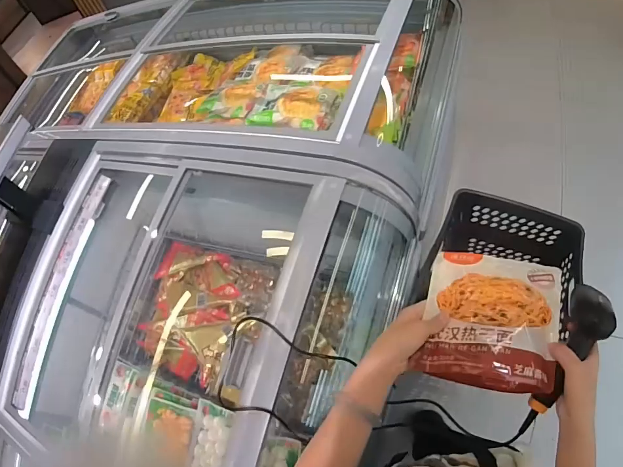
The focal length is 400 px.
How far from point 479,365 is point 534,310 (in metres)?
0.107

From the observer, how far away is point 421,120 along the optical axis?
0.976 metres

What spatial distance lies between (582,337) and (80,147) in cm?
116.5

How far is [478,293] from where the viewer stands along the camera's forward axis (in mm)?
462

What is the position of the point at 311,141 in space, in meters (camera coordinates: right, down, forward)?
(-0.002, -0.174, 0.749)

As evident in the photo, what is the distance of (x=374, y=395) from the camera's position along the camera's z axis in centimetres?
40.4

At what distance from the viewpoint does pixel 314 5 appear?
4.462 feet

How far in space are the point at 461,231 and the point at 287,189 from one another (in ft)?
2.214

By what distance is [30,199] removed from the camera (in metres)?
0.808

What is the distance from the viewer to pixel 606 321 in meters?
0.356

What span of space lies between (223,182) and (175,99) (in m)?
0.827

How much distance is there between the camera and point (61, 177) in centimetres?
93.7

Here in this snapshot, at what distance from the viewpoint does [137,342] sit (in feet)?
3.654

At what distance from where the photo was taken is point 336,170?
2.307 feet

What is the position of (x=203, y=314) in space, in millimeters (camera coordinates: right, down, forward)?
(-311, 223, 1101)

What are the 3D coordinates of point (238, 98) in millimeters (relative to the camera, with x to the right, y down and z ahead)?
(-237, -426, 1213)
